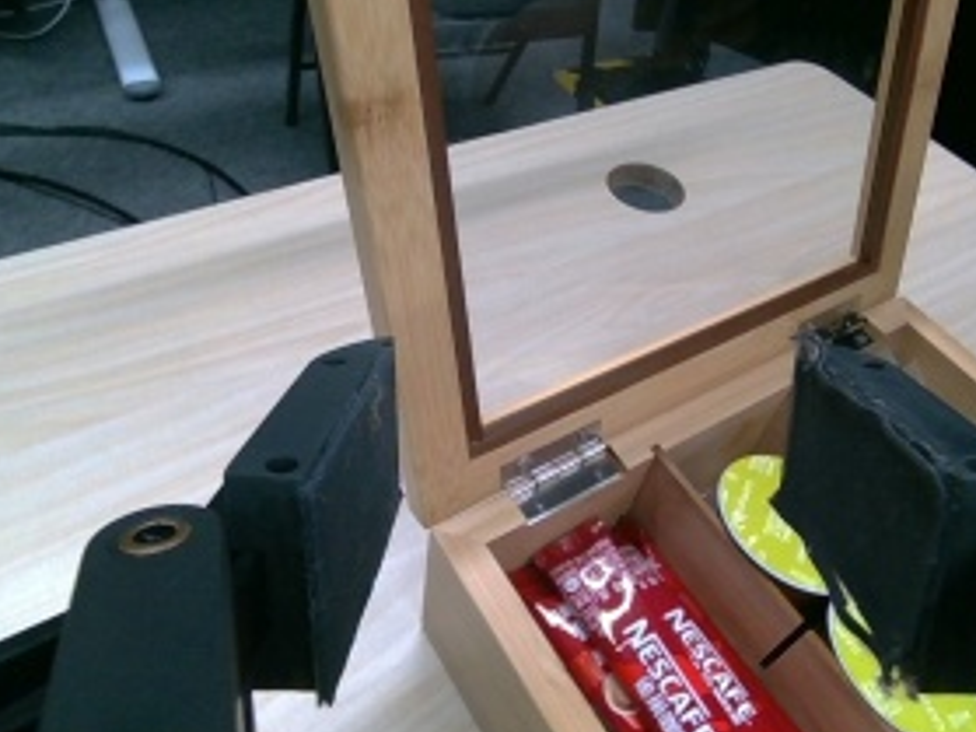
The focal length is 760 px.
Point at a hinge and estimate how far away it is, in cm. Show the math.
Pixel: (571, 467)
Opposite edges: (547, 444), (574, 498)
Size in pixels = sqrt((574 - 547)**2 + (498 - 444)**2) = 60 px
True size ~ 1.9 cm
Depth = focal length * true size / size in pixels = 760 * 1.9 / 60 = 24.1 cm
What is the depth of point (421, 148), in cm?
17.5
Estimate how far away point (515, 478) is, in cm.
23.7
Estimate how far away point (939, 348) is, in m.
0.306
